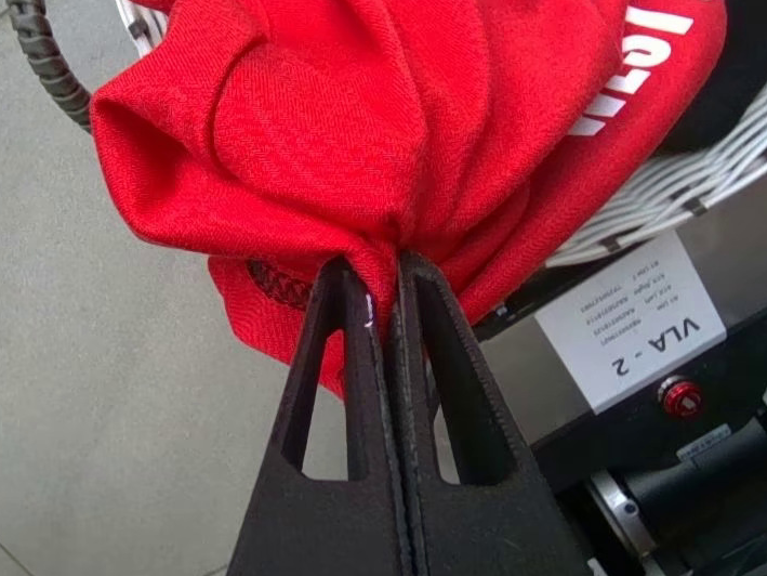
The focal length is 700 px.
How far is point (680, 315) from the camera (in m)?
0.49
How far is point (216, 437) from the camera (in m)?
0.82
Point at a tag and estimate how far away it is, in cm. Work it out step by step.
Position in the image: (633, 321)
Opposite edges: (564, 363), (700, 281)
Apparent size = sqrt((700 - 564)**2 + (363 - 281)**2) = 159 px
True size ~ 10.8 cm
Depth = focal length * true size / apparent size = 700 * 10.8 / 159 = 47.5 cm
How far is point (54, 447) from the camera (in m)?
0.81
